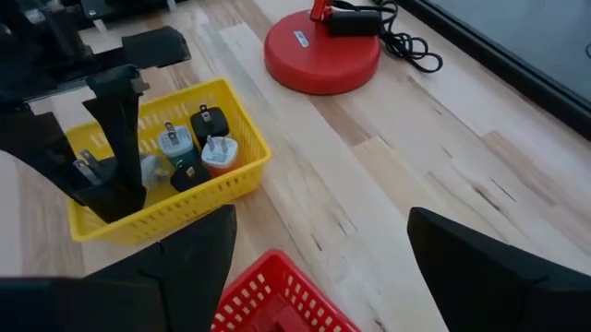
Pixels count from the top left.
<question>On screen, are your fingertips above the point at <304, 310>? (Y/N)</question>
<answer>Y.</answer>
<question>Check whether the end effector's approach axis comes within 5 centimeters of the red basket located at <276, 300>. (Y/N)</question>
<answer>N</answer>
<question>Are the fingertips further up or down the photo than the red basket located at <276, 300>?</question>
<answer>The fingertips are further up in the photo.</answer>
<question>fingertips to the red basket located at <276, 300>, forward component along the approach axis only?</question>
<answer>0.085 meters or so.</answer>
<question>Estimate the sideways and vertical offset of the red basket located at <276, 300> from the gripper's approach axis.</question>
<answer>You'd move 0.025 meters left and 0.121 meters down.</answer>
